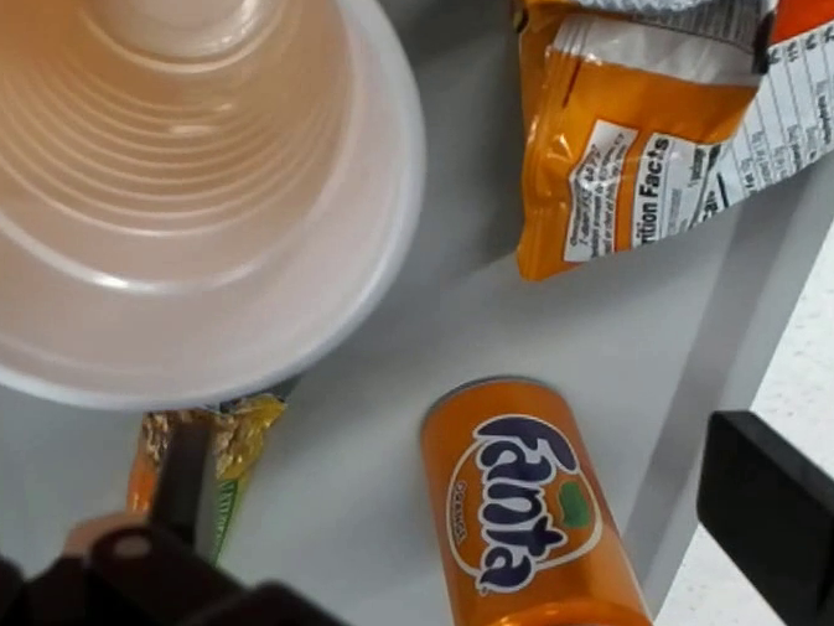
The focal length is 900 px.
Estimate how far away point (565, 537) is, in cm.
26.7
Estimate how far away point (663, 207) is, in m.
0.22
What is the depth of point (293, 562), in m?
0.39
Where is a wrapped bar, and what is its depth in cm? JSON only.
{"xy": [244, 435], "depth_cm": 31.2}
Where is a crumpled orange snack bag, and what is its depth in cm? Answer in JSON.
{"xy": [641, 138], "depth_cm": 21.4}
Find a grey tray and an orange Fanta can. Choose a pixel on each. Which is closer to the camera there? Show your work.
Grey tray: pixel (357, 497), depth ~ 36.7 cm
Orange Fanta can: pixel (528, 510), depth ~ 27.6 cm
Compare the depths: 27.6 < 36.7
Answer: orange Fanta can
